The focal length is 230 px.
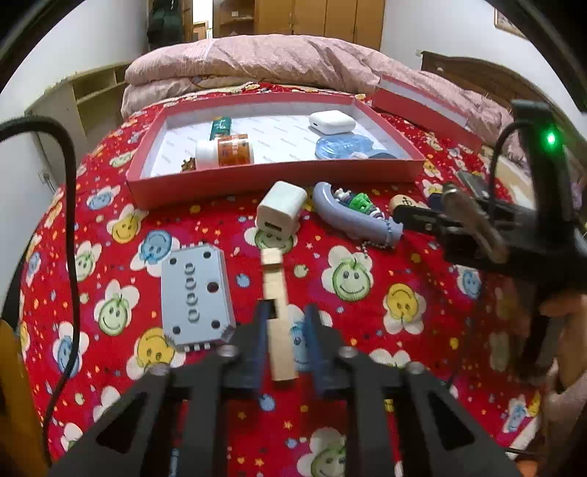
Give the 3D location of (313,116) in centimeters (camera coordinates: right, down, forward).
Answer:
(3.6, -16.7, 24.0)

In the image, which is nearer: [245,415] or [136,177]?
[245,415]

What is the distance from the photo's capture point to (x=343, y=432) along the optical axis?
0.290 ft

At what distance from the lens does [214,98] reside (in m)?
0.239

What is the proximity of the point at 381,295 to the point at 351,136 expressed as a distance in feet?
0.597

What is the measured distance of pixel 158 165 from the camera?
0.195 m

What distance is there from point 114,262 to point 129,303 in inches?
1.52

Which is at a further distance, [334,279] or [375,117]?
[375,117]

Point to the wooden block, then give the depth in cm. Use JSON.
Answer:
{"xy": [280, 314], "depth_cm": 11.7}

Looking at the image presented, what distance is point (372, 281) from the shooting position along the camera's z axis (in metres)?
0.140

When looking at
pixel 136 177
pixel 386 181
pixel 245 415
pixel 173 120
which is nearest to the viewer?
pixel 245 415

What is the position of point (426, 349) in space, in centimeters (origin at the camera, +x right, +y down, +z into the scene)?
(9.3, 6.4, 11.5)

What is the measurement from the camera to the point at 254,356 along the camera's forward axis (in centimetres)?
7.8

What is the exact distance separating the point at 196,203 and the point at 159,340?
0.109m

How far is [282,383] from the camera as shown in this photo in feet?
0.342

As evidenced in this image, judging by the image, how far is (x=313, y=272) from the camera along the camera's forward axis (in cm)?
14.3

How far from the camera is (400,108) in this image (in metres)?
0.359

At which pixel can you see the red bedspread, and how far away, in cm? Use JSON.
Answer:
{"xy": [367, 257], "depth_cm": 15.1}

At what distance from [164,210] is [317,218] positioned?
123mm
